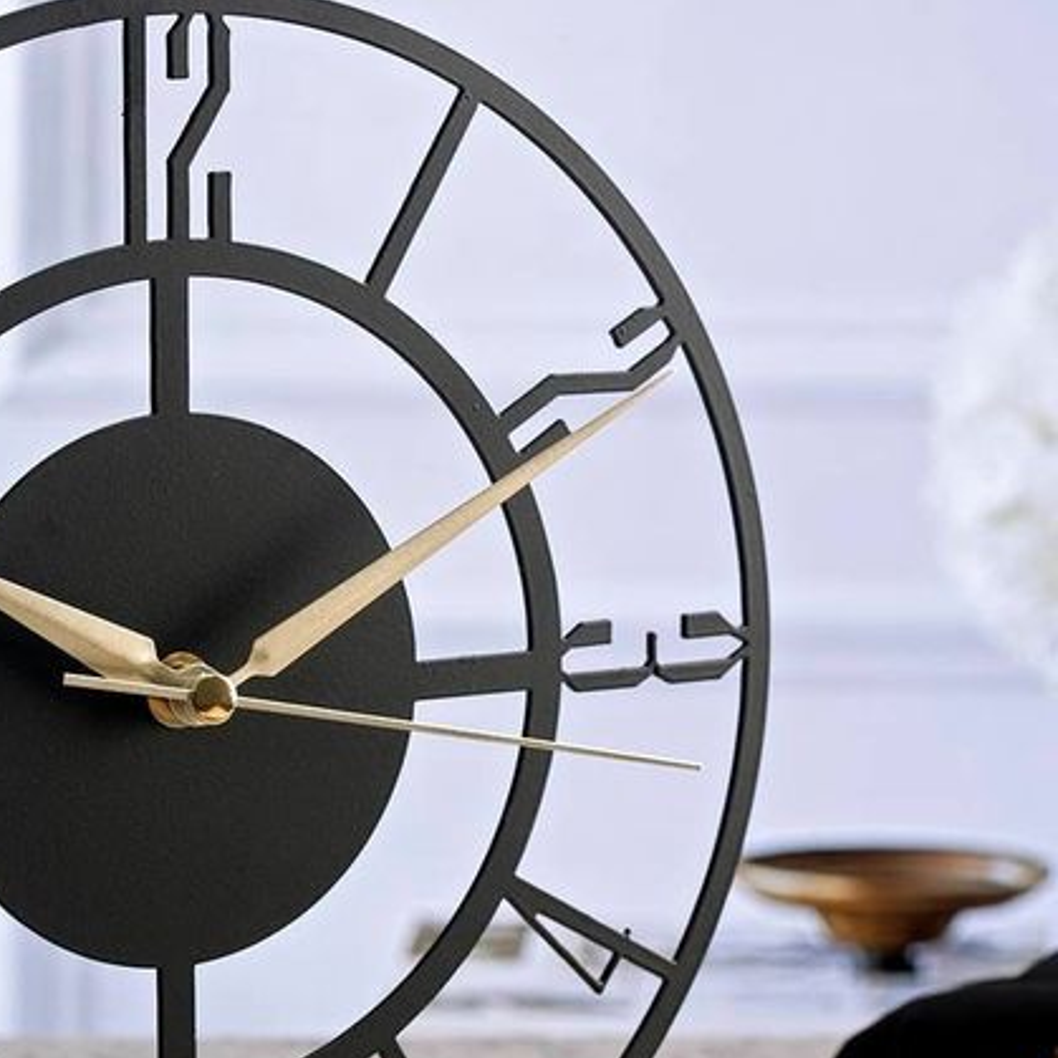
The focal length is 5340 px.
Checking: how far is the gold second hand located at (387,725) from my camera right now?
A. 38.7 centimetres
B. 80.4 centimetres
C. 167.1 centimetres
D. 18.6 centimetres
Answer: B
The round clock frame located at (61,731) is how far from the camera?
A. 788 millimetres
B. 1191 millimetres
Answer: A
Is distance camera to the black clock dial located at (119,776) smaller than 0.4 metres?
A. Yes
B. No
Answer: B
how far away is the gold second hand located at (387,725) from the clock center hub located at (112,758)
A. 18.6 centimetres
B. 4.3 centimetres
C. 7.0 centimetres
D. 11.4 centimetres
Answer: B
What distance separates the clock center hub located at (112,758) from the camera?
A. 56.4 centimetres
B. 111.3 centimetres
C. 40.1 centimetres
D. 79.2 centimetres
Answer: D
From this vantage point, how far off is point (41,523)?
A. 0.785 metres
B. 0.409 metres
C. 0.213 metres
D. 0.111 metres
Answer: A
